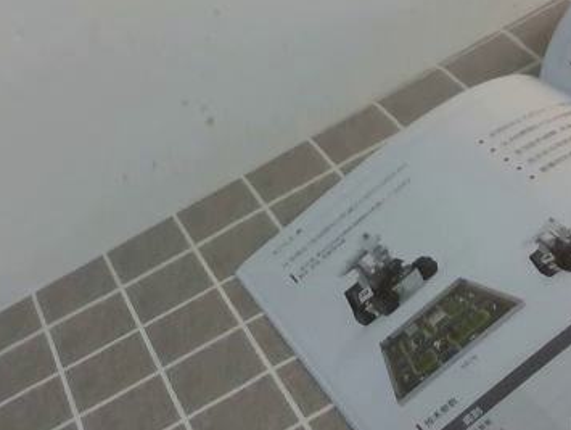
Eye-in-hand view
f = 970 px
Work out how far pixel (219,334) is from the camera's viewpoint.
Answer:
Pixel (219,334) has a depth from the camera of 52cm.
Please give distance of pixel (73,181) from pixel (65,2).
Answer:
Between pixel (73,181) and pixel (65,2), the distance is 11cm.
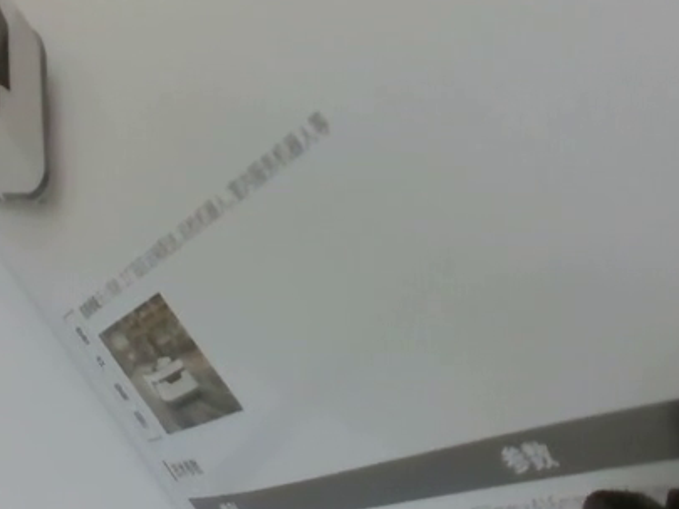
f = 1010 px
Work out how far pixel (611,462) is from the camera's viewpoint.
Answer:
Pixel (611,462) has a depth from the camera of 13cm.
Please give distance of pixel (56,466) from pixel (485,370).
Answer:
Between pixel (56,466) and pixel (485,370), the distance is 13cm.
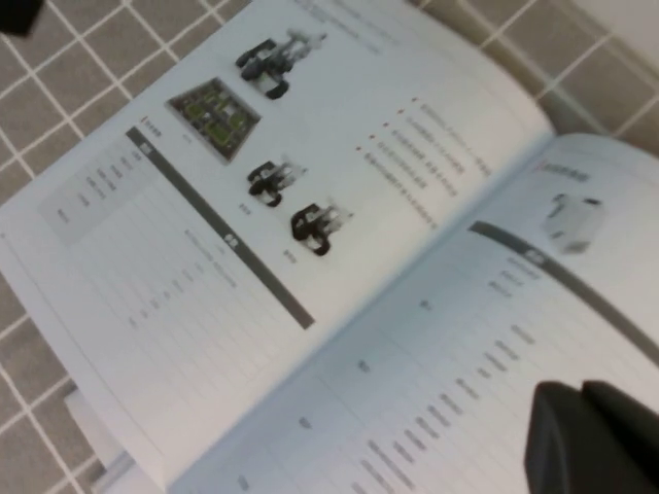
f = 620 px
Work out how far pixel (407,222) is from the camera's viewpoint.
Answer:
Pixel (407,222) has a depth from the camera of 35cm.
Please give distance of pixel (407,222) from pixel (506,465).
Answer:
Between pixel (407,222) and pixel (506,465), the distance is 13cm.
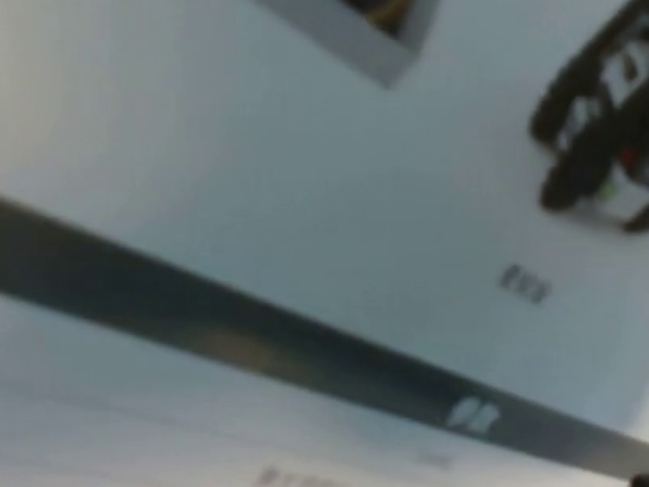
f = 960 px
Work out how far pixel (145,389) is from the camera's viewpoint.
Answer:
Pixel (145,389) has a depth from the camera of 12cm.
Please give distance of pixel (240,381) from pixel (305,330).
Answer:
Between pixel (240,381) and pixel (305,330), the distance is 1cm.
